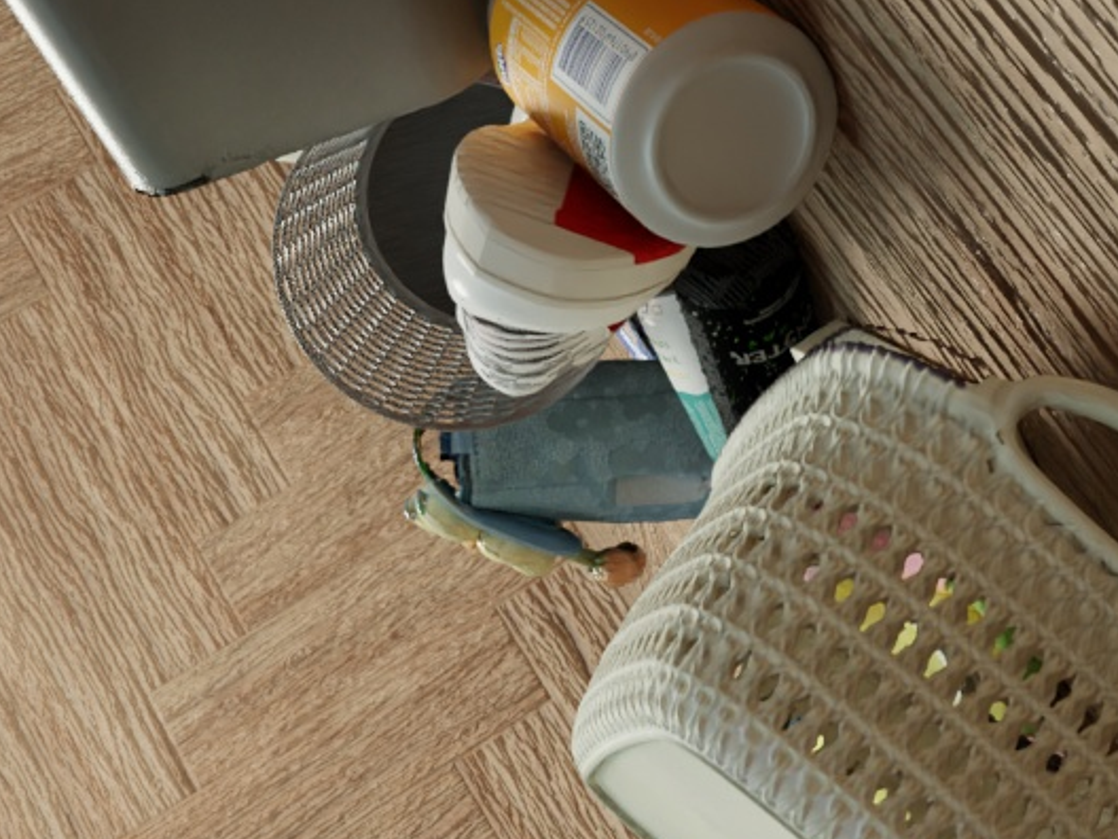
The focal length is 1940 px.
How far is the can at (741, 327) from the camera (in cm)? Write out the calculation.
Edge pixels: (697, 250), (753, 403)
Physical size ≈ 6.8 cm
Size in the image = sqrt((753 - 697)^2 + (403 - 250)^2) = 163 px
Depth = focal length * physical size / size in the image = 1940 * 6.8 / 163 = 80.9 cm
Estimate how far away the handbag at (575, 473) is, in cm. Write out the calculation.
Edge pixels: (417, 469), (711, 469)
Physical size ≈ 15.3 cm
Size in the image = 711 - 417 = 294 px
Depth = focal length * physical size / size in the image = 1940 * 15.3 / 294 = 101.0 cm
